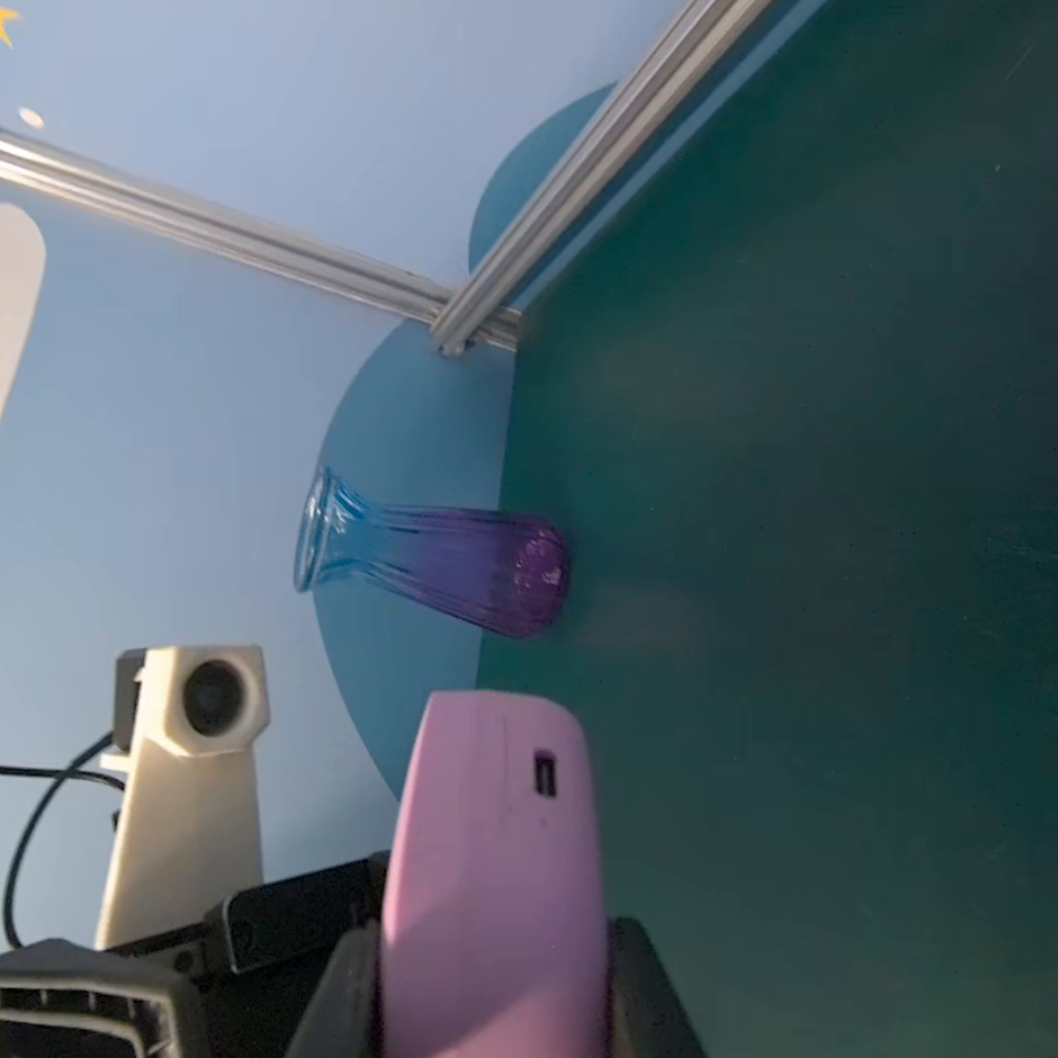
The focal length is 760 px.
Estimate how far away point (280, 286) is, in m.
0.838
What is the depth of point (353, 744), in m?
0.808
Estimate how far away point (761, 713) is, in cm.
41.5
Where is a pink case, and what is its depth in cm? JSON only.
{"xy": [492, 895], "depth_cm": 8.7}
